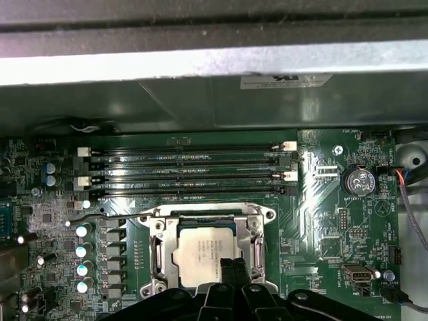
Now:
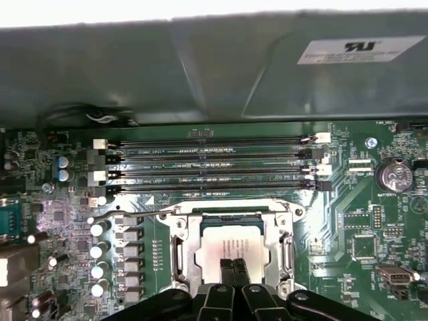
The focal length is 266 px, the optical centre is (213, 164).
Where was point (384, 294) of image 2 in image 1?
[350, 291]
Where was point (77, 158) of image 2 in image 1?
[64, 165]
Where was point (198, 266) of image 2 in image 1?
[176, 265]
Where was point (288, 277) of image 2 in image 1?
[259, 275]
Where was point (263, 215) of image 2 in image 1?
[235, 217]
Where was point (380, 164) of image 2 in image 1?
[346, 170]
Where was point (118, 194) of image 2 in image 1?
[102, 198]
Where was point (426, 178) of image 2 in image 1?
[389, 183]
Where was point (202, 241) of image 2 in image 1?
[179, 242]
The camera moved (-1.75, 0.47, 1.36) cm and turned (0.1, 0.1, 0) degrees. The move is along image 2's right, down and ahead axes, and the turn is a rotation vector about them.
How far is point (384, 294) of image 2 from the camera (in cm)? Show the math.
Same point in image 1: (350, 291)
Lens distortion: small
Corrected for the turn = (350, 291) rotated by (-0.1, -0.1, 0) degrees = (350, 291)
Parallax in x = 350 - 384 = -34 px
Pixels from centre = 350 - 213 = 137 px
Depth = (focal length × move right - pixels from centre × move ahead) / parallax = (266 × (-1.75) - 137 × 1.36) / (-34) = (-465.5 - 186.32) / (-34) = -651.82 / (-34) = 19.2 cm
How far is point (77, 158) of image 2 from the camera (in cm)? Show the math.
Same point in image 1: (64, 165)
Lens distortion: small
Corrected for the turn = (64, 165) rotated by (-0.1, -0.1, 0) degrees = (63, 165)
Parallax in x = 63 - 77 = -14 px
Pixels from centre = 63 - 213 = -150 px
Depth = (focal length × move right - pixels from centre × move ahead) / parallax = (266 × (-1.75) - (-150) × 1.36) / (-14) = (-465.5 - (-204)) / (-14) = -261.5 / (-14) = 18.7 cm
